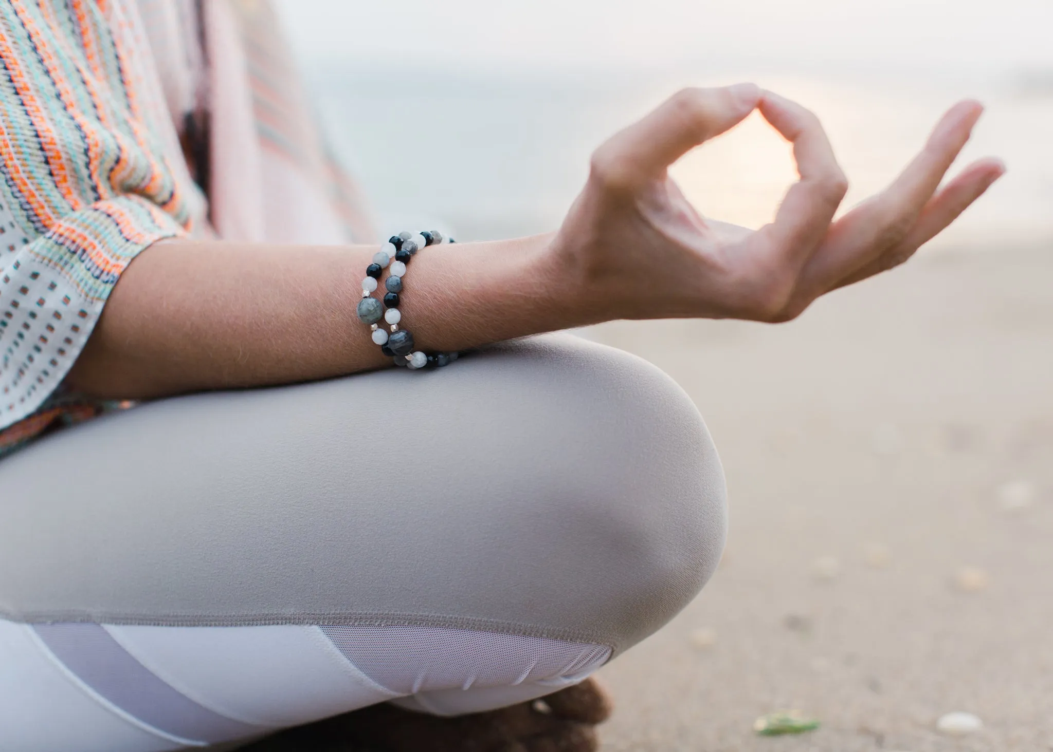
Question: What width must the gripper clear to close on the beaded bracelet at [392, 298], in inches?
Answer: 2.1 in

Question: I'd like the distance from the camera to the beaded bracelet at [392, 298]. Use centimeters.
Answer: 58.0 cm

